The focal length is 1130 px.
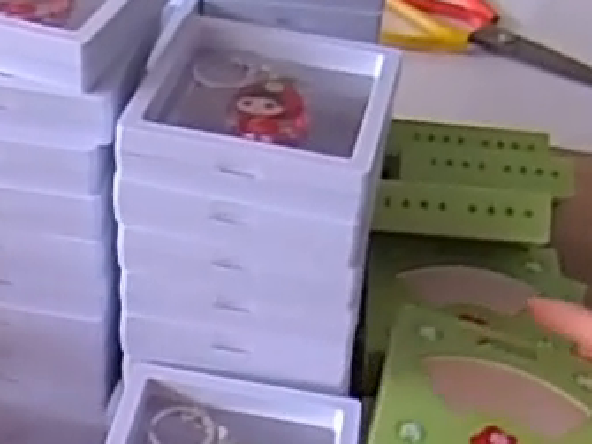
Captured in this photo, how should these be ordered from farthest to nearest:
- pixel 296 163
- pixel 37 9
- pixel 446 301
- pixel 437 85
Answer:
pixel 437 85
pixel 446 301
pixel 37 9
pixel 296 163

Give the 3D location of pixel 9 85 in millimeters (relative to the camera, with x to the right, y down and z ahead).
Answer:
(-104, -49, 401)

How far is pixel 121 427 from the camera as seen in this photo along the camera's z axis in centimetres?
41.1

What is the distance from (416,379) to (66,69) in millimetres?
177

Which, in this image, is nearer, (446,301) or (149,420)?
(149,420)

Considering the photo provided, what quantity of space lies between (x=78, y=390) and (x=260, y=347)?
9.8cm

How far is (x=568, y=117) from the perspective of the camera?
2.632 feet

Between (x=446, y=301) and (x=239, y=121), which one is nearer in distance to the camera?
(x=239, y=121)

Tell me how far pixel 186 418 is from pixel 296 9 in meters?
0.22

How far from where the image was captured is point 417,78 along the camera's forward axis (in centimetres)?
82.2

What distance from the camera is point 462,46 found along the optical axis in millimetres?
861

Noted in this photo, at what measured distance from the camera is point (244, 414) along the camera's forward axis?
431mm

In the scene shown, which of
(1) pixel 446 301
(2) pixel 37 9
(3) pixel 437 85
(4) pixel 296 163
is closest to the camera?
(4) pixel 296 163

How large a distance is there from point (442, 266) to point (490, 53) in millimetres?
347

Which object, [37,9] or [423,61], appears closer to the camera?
[37,9]

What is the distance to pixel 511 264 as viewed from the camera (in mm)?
553

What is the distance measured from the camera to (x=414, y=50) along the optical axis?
2.833 ft

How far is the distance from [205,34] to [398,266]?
0.16 metres

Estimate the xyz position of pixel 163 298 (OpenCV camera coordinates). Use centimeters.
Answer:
(-5.0, 2.9, 42.3)

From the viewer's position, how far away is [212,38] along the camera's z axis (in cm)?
44.9

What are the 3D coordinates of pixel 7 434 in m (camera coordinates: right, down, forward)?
(-0.131, 0.097, 0.507)

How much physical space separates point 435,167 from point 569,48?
0.32 m

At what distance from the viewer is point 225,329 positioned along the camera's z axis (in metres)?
0.43
